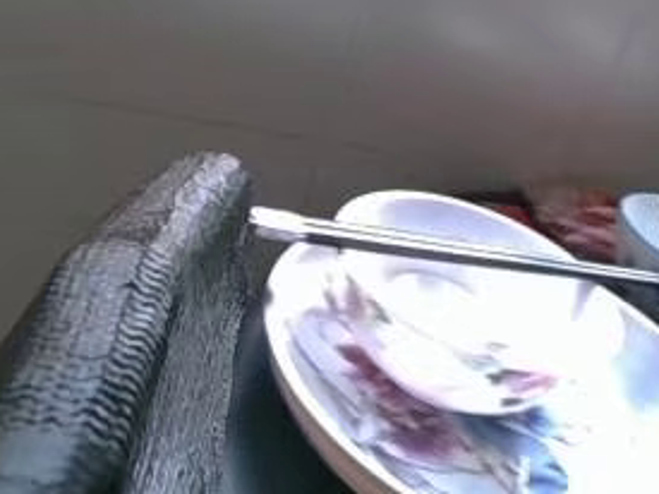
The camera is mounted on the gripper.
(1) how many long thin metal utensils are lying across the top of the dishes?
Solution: there's one.
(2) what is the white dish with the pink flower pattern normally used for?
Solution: it's normally used for holding or serving food.
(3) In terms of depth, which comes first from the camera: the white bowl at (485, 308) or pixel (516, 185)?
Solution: white bowl at (485, 308)
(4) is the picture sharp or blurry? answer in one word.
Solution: blurry
